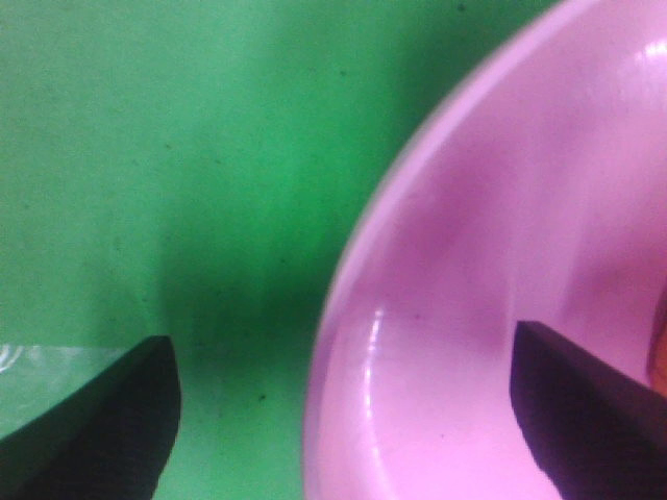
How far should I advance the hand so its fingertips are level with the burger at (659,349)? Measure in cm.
1.6cm from the fingertips.
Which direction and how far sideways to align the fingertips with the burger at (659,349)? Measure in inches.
Estimate: 3.4in to the right.
